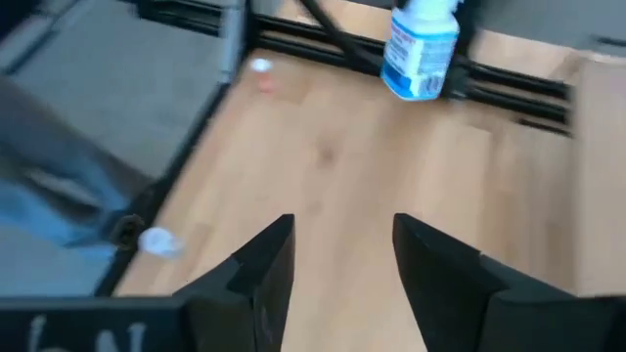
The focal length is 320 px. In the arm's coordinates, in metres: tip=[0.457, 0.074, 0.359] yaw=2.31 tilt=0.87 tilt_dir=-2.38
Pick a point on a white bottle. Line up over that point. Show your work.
White bottle: at (424, 25)
Going straight down, the gripper lands at: (326, 316)
Error right in the picture ≈ 0.068 m
Error up in the picture ≈ 0.165 m
Picture right, in the arm's axes = (cos(yaw), sin(yaw)) = (cos(2.31), sin(2.31)) = (-0.674, 0.739)
Picture up, in the arm's axes = (-sin(yaw), cos(yaw)) = (-0.739, -0.674)
Move = error right × picture right + error up × picture up = 0.068 × (-0.674, 0.739) + 0.165 × (-0.739, -0.674) = (-0.168, -0.061) m
Target = tip + move = (0.457, 0.074) + (-0.168, -0.061) = (0.289, 0.013) m
Length of the move = √((-0.168)² + (-0.061)²) = 0.179 m
Lined up before the move (within 0.02 m)? 0.179 ≥ 0.02, so no
